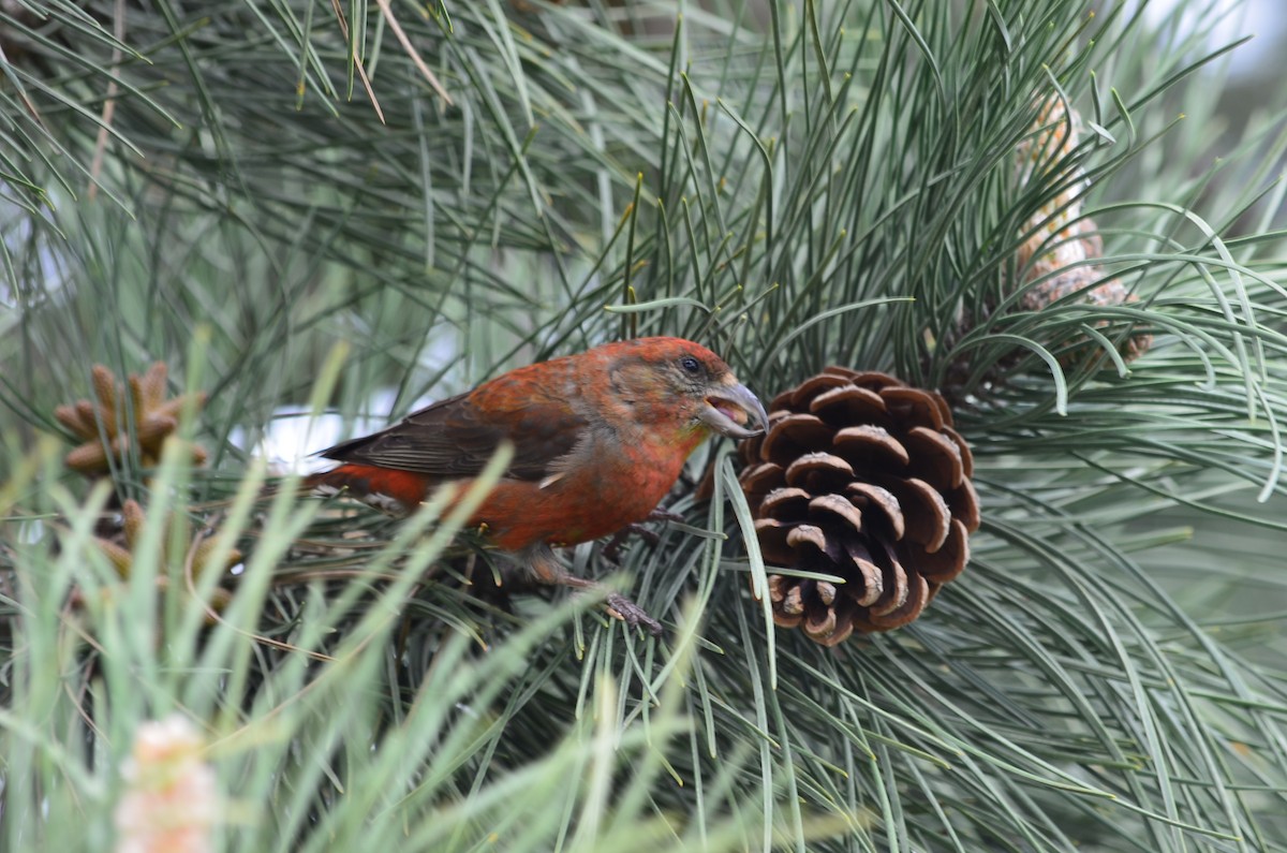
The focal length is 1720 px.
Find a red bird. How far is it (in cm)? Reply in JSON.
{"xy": [561, 446], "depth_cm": 55.9}
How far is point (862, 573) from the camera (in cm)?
43.3
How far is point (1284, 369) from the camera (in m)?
0.45
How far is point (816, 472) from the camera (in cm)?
45.6
